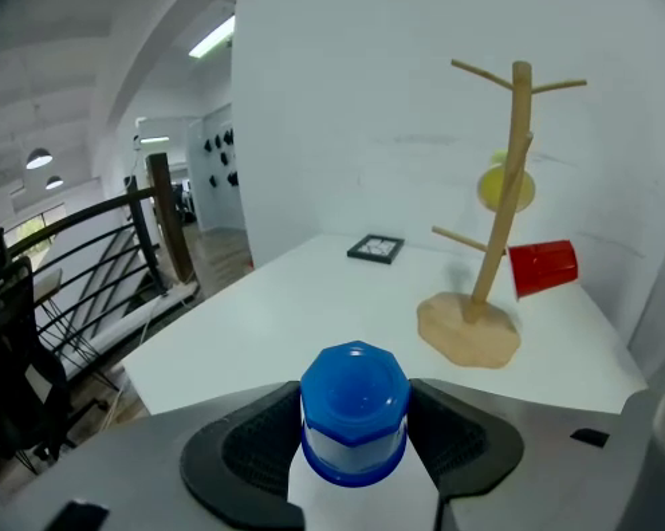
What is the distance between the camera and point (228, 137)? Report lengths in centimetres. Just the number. 316.0
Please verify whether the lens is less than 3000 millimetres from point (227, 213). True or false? False.
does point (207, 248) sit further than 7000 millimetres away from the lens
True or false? False.
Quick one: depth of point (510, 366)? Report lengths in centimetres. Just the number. 18.4
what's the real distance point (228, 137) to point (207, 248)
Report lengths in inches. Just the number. 78.7
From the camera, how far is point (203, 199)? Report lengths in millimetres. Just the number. 3850
